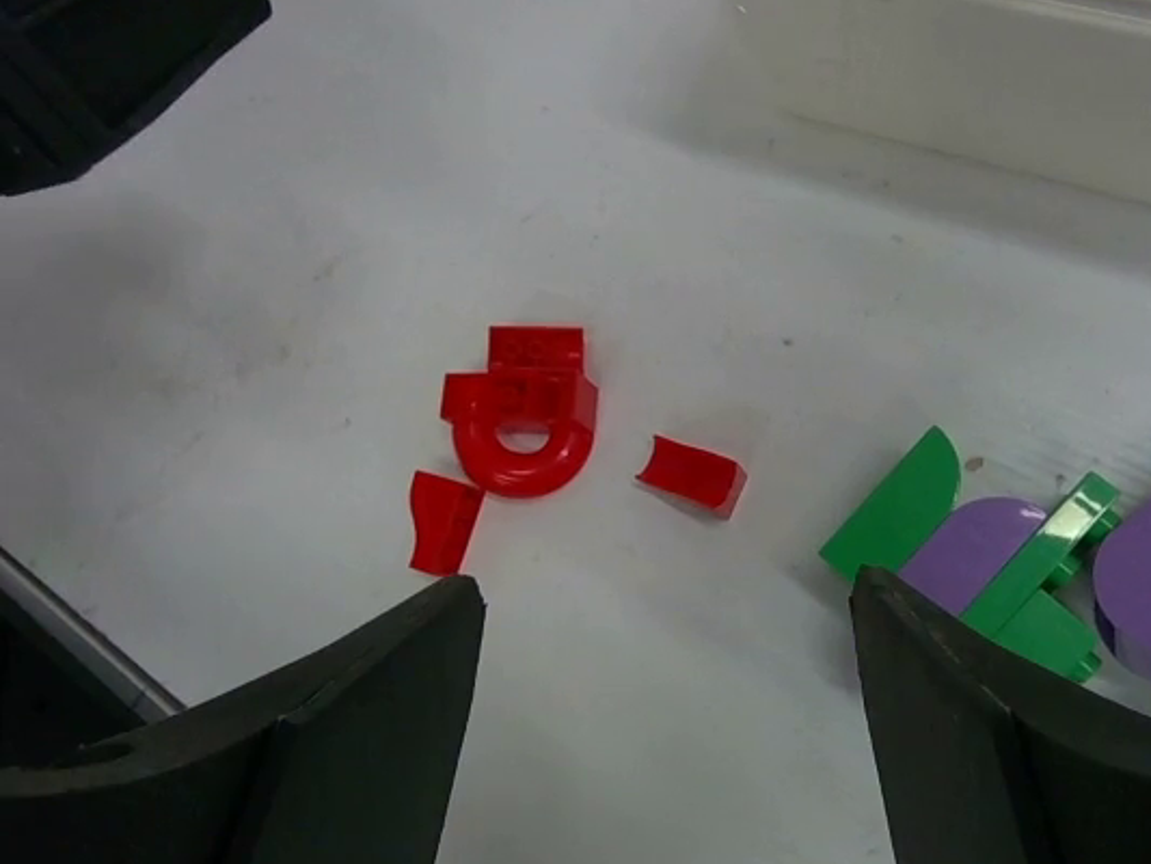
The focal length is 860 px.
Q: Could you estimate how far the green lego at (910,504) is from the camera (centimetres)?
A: 22.8 centimeters
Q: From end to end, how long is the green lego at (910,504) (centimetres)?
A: 4.4 centimeters
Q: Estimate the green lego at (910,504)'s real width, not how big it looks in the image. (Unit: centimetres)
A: 1.9 centimeters
